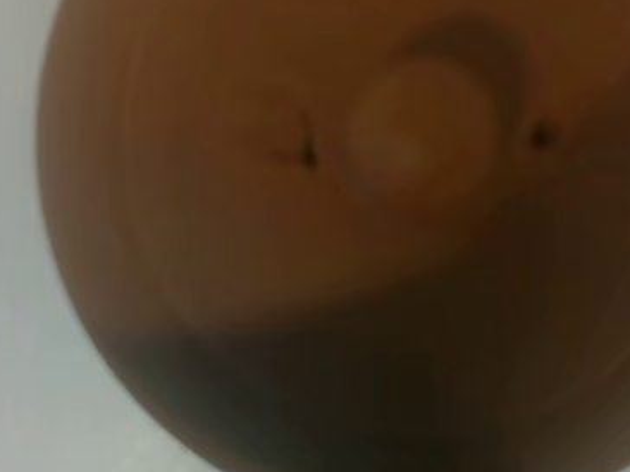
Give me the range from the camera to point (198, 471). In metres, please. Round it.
Roughly 0.18 m from the viewpoint.
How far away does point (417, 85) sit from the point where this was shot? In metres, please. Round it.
That's 0.15 m.
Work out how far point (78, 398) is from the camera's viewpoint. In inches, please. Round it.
It's 7 in away.
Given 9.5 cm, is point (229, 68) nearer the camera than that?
No.
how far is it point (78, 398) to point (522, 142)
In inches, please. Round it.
Approximately 3 in.
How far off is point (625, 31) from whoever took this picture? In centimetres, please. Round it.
15 cm.
